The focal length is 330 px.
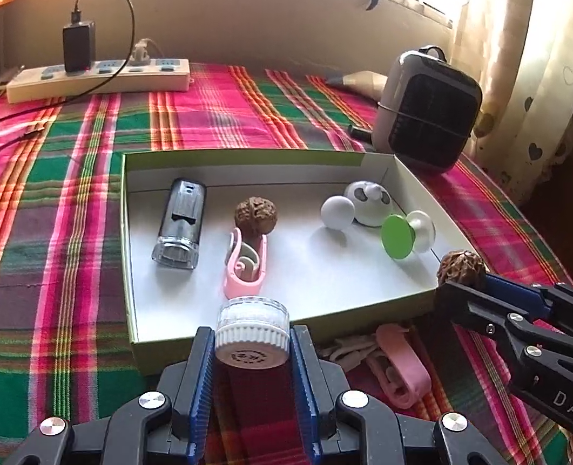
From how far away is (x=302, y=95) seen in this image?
0.47 metres

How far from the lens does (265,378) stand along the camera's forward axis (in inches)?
6.24

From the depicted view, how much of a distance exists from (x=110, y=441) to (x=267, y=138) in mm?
315

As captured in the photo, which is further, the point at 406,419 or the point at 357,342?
the point at 357,342

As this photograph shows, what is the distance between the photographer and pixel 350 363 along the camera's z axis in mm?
168

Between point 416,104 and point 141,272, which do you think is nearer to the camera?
point 141,272

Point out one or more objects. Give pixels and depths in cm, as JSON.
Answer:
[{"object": "white ribbed cap", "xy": [253, 330], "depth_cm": 10.8}, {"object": "white ball", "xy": [336, 211], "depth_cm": 24.2}, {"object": "green box", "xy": [137, 263], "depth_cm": 18.4}, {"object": "green-and-white spool", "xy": [404, 233], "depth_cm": 23.2}, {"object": "grey lighter-like case", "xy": [180, 222], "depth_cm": 18.8}, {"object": "white round gadget", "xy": [370, 199], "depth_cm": 26.4}]

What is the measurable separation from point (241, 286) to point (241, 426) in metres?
0.07

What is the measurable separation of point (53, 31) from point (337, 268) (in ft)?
1.96

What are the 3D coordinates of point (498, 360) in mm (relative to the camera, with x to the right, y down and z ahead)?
(166, 93, 205)

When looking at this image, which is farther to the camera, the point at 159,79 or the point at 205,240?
the point at 159,79

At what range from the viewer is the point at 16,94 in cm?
29.6

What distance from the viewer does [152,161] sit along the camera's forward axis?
218 millimetres

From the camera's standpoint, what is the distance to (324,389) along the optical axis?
82 millimetres

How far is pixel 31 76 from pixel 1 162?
0.19 meters

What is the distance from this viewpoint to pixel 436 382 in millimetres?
180

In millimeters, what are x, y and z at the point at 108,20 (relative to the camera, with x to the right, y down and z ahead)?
(-292, -377, 429)

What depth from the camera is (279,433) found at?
0.457 ft
